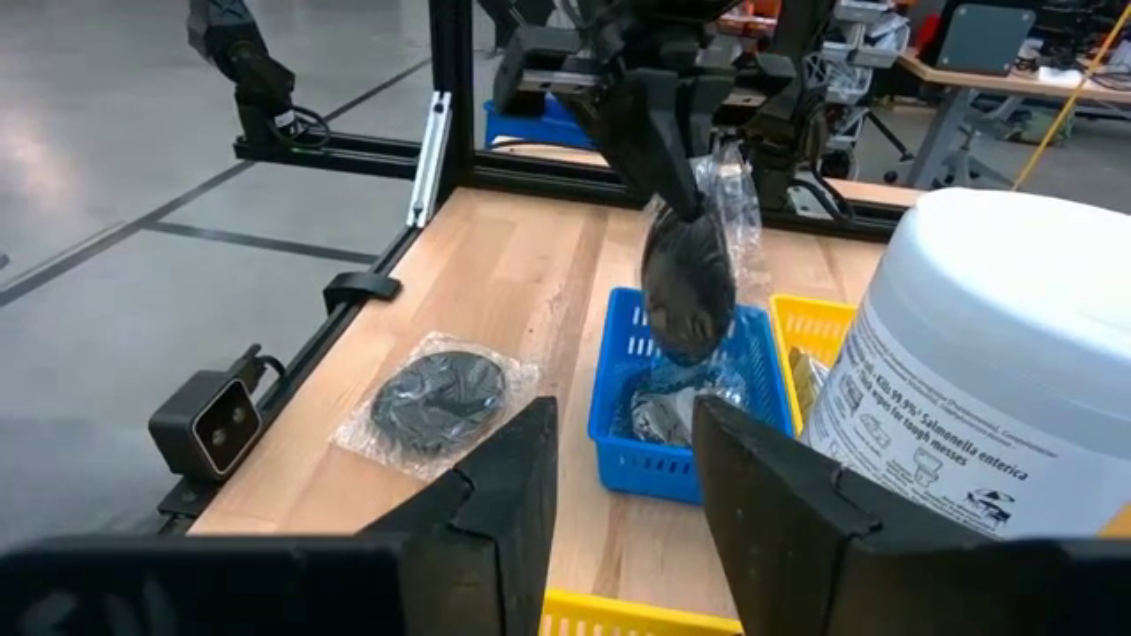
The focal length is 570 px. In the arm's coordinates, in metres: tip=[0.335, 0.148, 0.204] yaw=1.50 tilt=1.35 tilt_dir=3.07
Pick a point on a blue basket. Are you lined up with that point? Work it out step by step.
Blue basket: at (681, 405)
Spot straight below the gripper: below the image
Offset right in the image ≈ 0.058 m
Offset up in the image ≈ 0.166 m
Image right, in the arm's axes = (cos(yaw), sin(yaw)) = (cos(1.50), sin(1.50)) = (0.071, 0.997)
Image up, in the arm's axes = (-sin(yaw), cos(yaw)) = (-0.997, 0.071)
Move = offset right × image right + offset up × image up = 0.058 × (0.071, 0.997) + 0.166 × (-0.997, 0.071) = (-0.161, 0.070) m
New position = tip + move = (0.335, 0.148) + (-0.161, 0.070) = (0.174, 0.218) m
Length of the move = √((-0.161)² + 0.070²) = 0.176 m
Lined up (within 0.02 m)? 0.176 ≥ 0.02, so no
